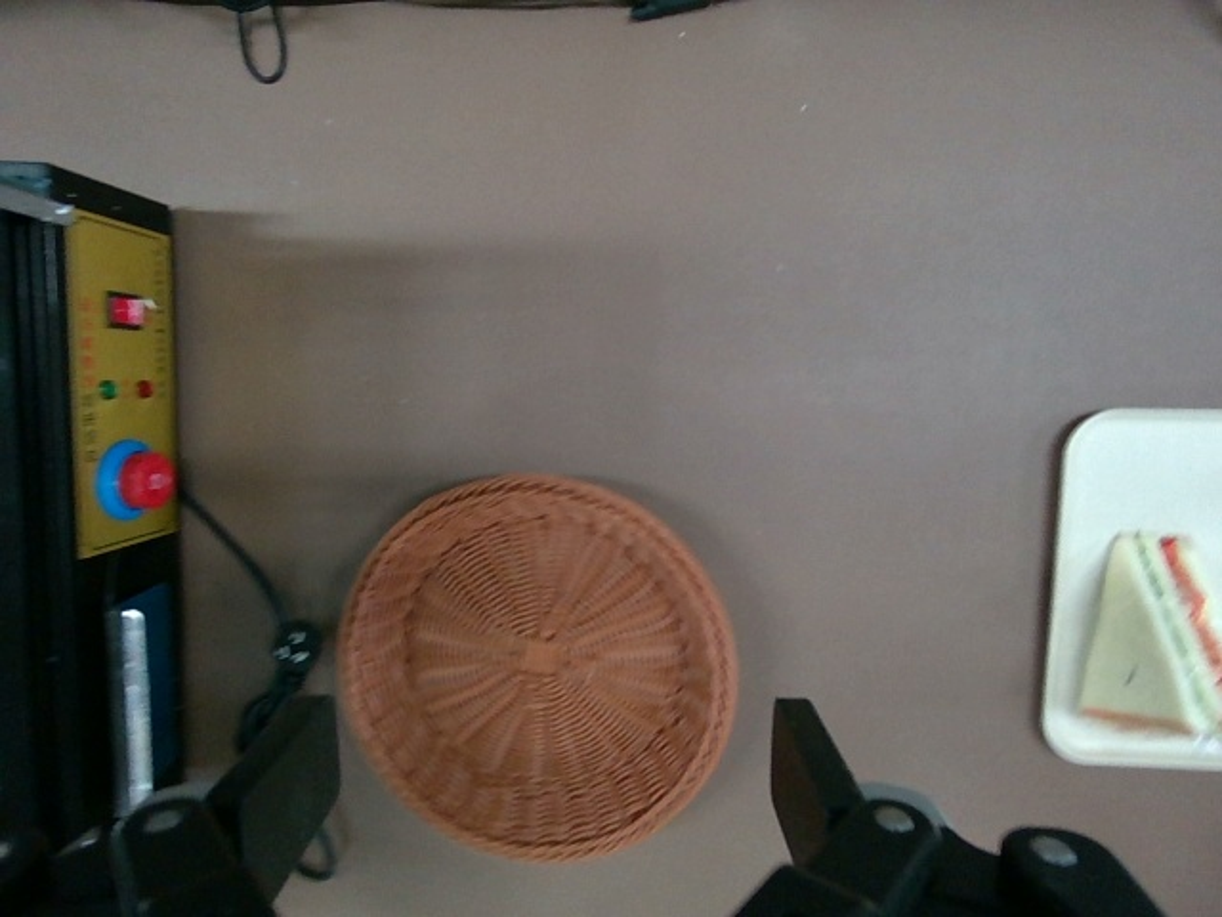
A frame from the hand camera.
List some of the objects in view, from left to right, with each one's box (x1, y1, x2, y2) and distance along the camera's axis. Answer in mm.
- black yellow control box: [0, 162, 183, 841], 506 mm
- brown wicker basket: [340, 476, 737, 862], 577 mm
- white rectangular plate: [1043, 409, 1222, 770], 534 mm
- sandwich: [1079, 533, 1222, 736], 491 mm

